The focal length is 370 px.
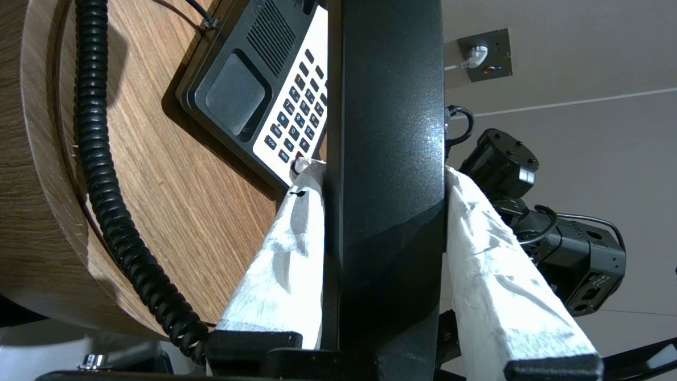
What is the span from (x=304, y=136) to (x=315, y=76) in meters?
0.07

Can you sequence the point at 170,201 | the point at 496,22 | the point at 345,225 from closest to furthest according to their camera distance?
the point at 345,225
the point at 170,201
the point at 496,22

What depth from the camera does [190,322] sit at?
17.7cm

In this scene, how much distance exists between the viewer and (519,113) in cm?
96.0

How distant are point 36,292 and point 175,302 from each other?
0.405 feet

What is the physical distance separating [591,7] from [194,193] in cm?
68.2

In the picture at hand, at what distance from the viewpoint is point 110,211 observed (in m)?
0.20

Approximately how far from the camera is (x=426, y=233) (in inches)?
3.66

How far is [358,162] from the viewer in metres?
0.09

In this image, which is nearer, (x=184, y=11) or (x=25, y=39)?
(x=25, y=39)

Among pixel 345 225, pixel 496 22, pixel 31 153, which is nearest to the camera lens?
pixel 345 225

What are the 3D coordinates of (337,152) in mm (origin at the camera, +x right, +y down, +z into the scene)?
(0, -9, 93)

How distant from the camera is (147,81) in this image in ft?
0.93

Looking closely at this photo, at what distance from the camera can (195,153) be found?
316 mm

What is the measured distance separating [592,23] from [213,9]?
2.110 feet

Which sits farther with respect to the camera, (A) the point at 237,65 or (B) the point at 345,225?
(A) the point at 237,65

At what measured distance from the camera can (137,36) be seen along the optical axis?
0.28 metres

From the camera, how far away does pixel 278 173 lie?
367 millimetres

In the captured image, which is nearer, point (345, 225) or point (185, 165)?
point (345, 225)

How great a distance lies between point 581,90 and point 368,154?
972 millimetres

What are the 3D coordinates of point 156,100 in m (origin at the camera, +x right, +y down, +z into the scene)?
(-0.138, -0.069, 0.289)

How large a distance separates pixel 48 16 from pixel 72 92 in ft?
0.14

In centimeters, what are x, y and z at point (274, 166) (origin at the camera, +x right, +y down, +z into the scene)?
(-6.0, -2.3, 36.2)
